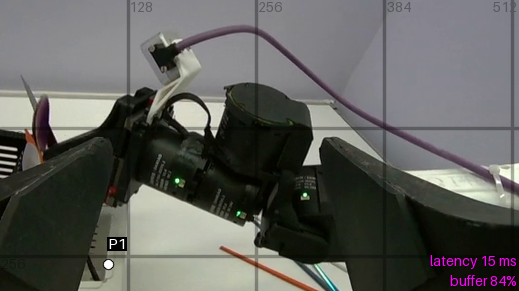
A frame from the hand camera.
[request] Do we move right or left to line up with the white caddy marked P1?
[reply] Left
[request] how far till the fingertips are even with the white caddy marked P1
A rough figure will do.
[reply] 13 mm
